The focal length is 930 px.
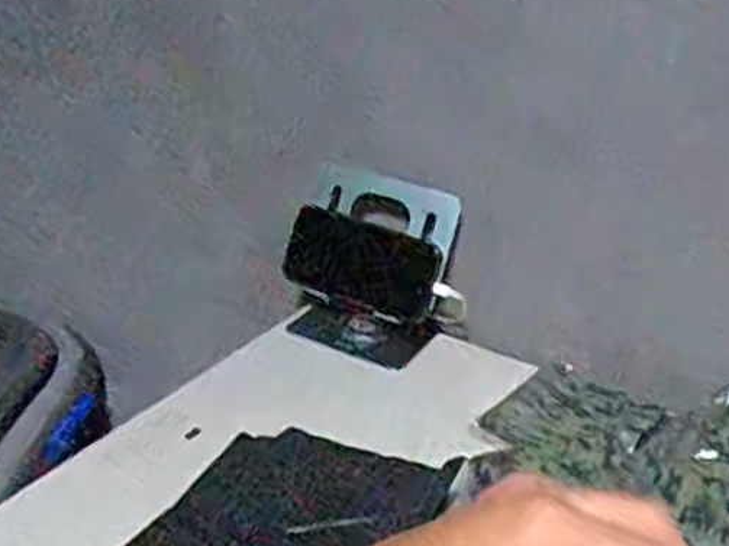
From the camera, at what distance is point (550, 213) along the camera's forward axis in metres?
0.86

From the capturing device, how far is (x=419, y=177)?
2.870ft

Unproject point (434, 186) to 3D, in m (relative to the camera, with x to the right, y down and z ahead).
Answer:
(0.066, -0.082, 0.872)

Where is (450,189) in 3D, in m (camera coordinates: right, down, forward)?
(0.081, -0.079, 0.868)

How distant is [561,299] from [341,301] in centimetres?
21.0

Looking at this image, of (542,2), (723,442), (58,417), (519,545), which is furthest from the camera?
(58,417)

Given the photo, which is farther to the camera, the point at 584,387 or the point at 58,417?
the point at 58,417

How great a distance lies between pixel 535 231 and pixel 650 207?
0.351 ft

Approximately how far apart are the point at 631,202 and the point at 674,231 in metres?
0.05

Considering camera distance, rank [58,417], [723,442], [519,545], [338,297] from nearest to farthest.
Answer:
1. [519,545]
2. [723,442]
3. [338,297]
4. [58,417]

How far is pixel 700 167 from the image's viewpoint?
0.83 meters

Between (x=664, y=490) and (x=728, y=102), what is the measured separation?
1.138ft

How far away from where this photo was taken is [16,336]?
1196 mm

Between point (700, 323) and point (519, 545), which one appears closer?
point (519, 545)

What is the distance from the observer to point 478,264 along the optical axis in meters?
0.88

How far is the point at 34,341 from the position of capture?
1182 millimetres

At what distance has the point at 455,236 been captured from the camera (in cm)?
87.8

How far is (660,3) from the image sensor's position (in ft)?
2.60

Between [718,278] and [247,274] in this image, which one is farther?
[247,274]

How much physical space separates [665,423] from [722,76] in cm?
30.9

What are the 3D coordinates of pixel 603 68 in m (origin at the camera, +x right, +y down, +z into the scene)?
(0.216, -0.185, 0.826)

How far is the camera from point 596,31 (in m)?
0.81

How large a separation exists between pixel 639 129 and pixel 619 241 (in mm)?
104
